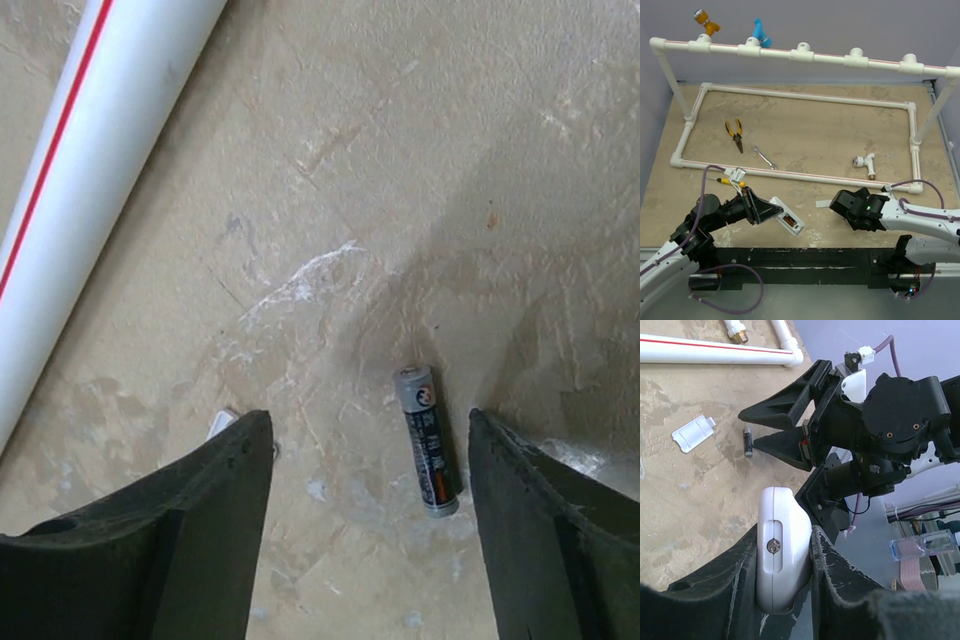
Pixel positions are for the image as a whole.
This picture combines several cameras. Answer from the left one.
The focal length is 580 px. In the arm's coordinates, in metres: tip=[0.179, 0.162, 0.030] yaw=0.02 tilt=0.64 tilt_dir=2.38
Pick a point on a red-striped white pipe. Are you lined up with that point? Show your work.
Red-striped white pipe: pixel (55, 227)
Going straight down, the gripper lands at: (397, 403)
Offset right in the image: about -0.090 m
Offset up in the image: about 0.047 m
Image right, in the arm's axes = (cos(yaw), sin(yaw)) = (cos(0.02), sin(0.02)) = (1.000, 0.020)
Image up, in the arm's axes = (-sin(yaw), cos(yaw)) = (-0.020, 1.000)
Move = offset right * image right + offset up * image up = -0.090 * (1.000, 0.020) + 0.047 * (-0.020, 1.000) = (-0.091, 0.045) m
Goal = tip + move = (0.179, 0.162) + (-0.091, 0.045) = (0.088, 0.207) m
Length of the move = sqrt((-0.091)^2 + 0.045^2) = 0.102 m
Lined up (within 0.02 m)? 0.102 >= 0.02, so no
